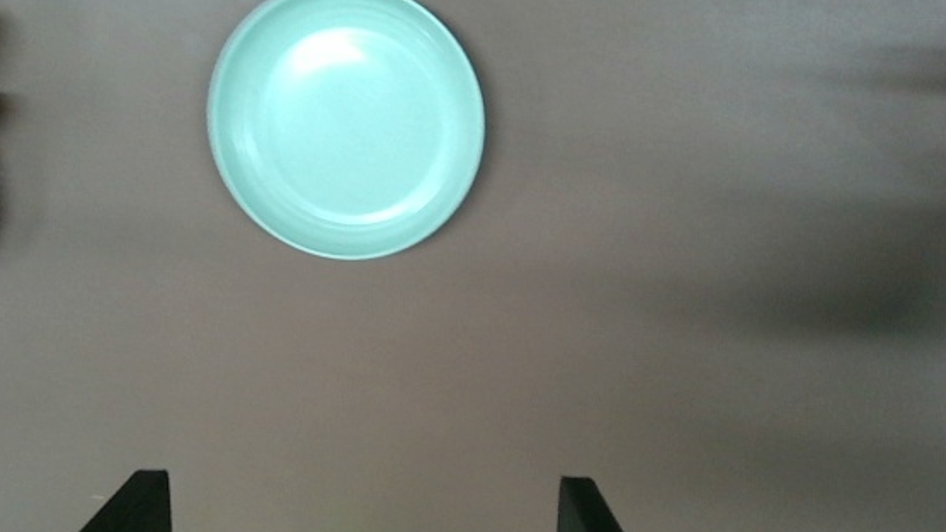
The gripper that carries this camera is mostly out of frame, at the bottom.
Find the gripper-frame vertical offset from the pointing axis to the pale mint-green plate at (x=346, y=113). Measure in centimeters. Move the gripper 14.6 centimeters up.
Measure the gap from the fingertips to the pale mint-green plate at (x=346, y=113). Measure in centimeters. Distance is 37.4 centimeters.
